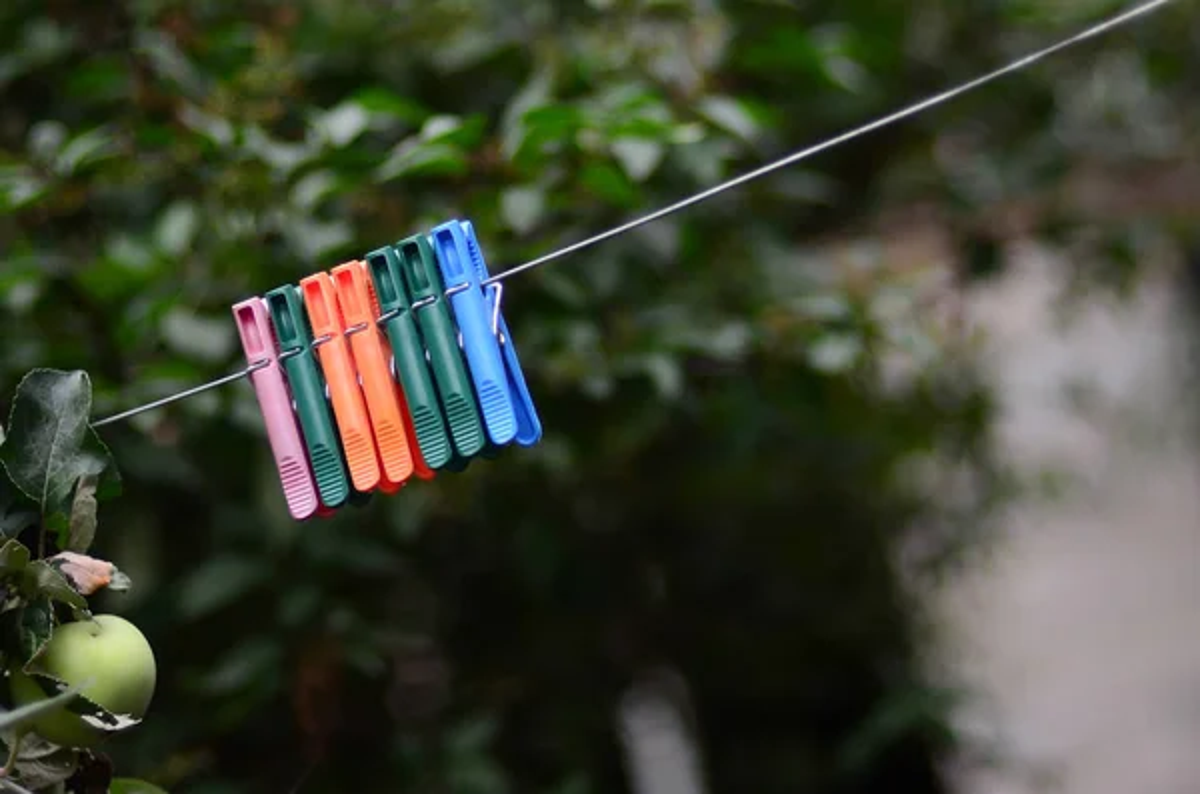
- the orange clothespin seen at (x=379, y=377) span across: 1.0 centimeters
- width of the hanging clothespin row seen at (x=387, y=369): 8.3 centimeters
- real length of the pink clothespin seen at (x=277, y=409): 7.2 centimeters
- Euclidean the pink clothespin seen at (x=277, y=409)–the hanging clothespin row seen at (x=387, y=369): 4.0 centimeters
